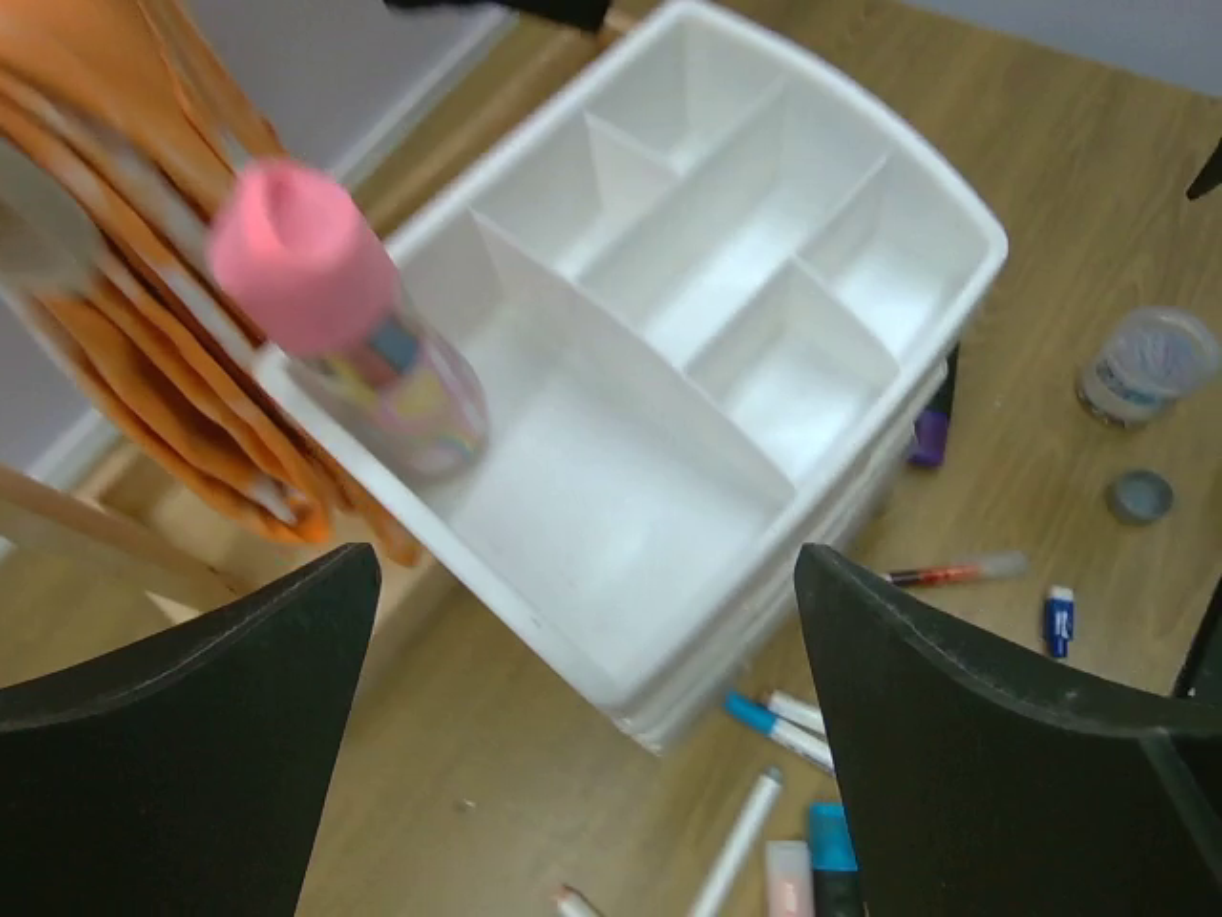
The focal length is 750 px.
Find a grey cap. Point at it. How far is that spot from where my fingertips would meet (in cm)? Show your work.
Where the fingertips would meet: at (583, 562), depth ≈ 14.9 cm
Grey cap: at (1138, 495), depth ≈ 45.5 cm
Forward = object depth - fingertip depth = 45.5 - 14.9 = 30.6 cm
Right of the fingertips ≈ 32.8 cm
Down from the fingertips ≈ -0.2 cm
Straight-line distance = sqrt(forward^2 + right^2 + down^2) = sqrt(30.6^2 + 32.8^2 + (-0.2)^2) = 44.9 cm
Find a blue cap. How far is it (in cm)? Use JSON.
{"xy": [829, 826], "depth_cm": 40.2}
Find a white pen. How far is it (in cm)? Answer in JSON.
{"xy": [718, 879], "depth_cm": 40.3}
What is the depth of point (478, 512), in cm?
29.1
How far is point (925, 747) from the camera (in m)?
0.088
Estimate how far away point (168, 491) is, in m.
0.542
